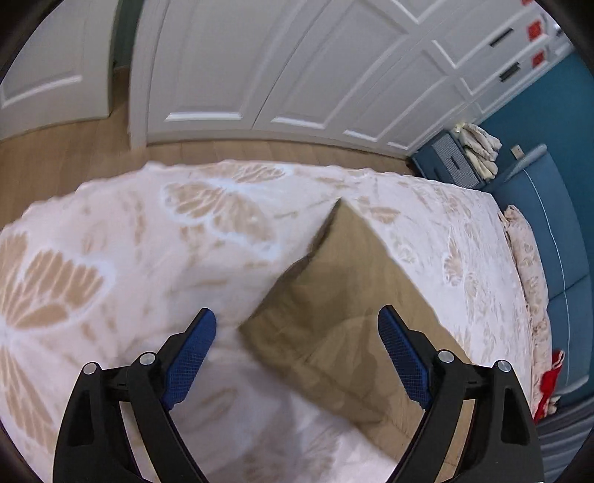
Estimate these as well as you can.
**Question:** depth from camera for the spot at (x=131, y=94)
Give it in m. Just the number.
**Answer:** 0.386

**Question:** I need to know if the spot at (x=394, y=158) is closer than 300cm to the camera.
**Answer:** yes

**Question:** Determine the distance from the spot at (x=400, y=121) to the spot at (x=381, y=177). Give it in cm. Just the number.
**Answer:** 107.0

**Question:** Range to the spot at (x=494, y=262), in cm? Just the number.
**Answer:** 45.0

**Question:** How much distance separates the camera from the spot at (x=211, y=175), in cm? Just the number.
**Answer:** 14.6

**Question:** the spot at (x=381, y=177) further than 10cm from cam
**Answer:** yes

